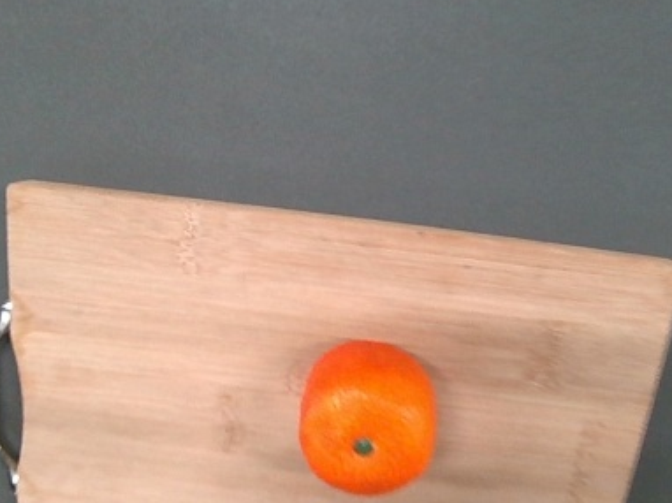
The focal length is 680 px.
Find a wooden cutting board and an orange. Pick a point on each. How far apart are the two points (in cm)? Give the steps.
Wooden cutting board: at (175, 319), depth ≈ 34.4 cm
Orange: at (366, 412), depth ≈ 29.5 cm
Gap across the image ≈ 10.4 cm
Depth gap = 34.4 − 29.5 = 4.9 cm
Total distance = √(gap across the image² + depth gap²) = √(10.4² + 4.9²) = 11.5 cm
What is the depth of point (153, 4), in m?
0.314
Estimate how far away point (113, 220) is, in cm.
33.1
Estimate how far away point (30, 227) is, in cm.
33.4
